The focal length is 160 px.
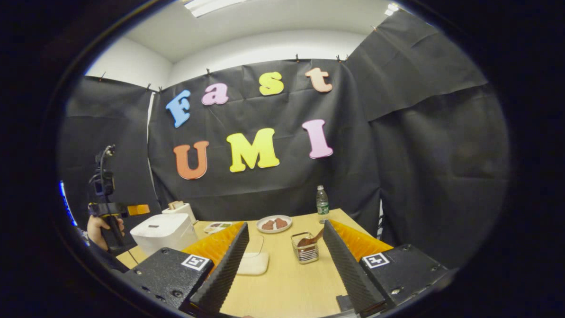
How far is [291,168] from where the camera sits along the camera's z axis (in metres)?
1.071

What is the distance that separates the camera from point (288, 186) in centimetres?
105.5

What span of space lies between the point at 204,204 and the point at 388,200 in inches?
54.00

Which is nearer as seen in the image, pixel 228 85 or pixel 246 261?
pixel 246 261

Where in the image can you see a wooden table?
(287,284)

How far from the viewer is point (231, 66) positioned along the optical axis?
1.189 meters

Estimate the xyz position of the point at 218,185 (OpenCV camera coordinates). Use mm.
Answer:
(-460, 215, 1019)

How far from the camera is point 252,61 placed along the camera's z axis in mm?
1210

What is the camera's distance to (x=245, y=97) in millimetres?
1123

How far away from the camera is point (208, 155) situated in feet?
3.427

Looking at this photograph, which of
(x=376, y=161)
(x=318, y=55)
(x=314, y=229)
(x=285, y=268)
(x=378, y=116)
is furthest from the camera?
(x=318, y=55)

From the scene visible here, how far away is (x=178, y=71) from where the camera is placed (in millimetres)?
1277

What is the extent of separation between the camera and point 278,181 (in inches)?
41.73

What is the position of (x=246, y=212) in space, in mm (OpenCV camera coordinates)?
(-259, 431, 1007)

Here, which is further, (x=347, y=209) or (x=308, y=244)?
(x=347, y=209)

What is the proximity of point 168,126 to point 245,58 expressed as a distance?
1074 mm

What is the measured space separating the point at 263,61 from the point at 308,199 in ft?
4.877

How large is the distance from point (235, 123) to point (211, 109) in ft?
0.910
